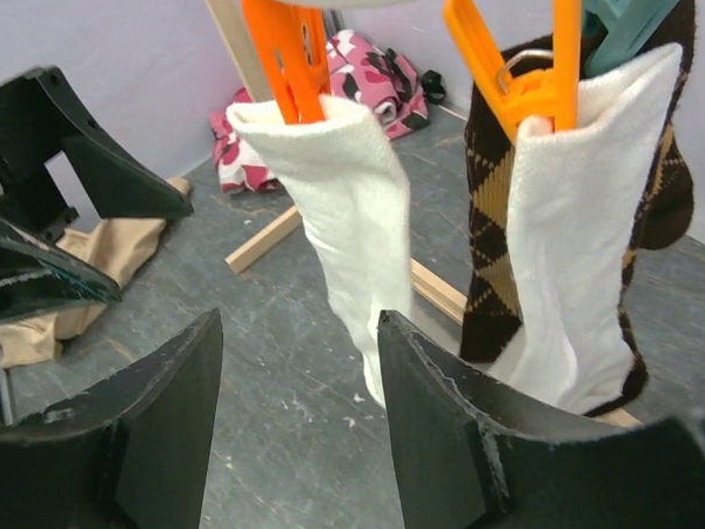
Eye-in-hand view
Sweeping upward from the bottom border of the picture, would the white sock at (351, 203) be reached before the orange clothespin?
yes
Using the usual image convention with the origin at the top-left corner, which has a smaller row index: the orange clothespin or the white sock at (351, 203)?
the orange clothespin
